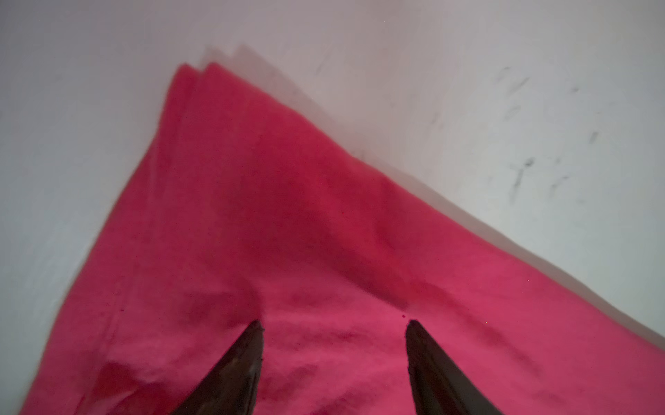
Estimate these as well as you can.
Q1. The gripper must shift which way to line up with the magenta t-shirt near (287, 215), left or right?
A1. left

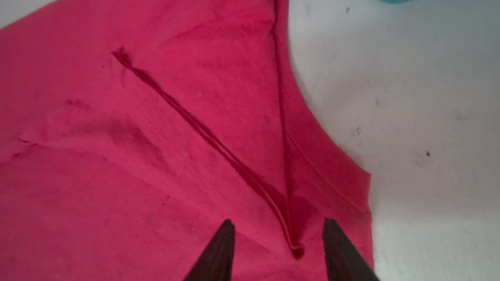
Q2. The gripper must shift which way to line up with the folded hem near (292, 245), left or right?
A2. right

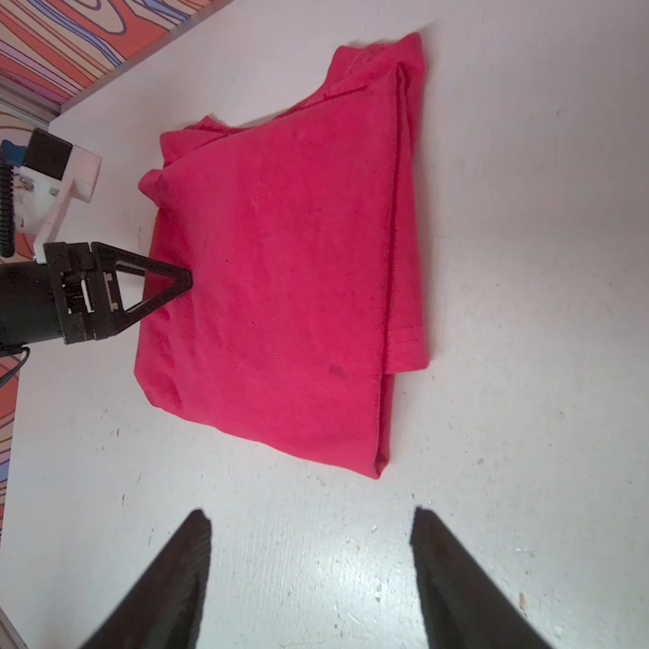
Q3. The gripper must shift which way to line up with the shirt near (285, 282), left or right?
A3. left

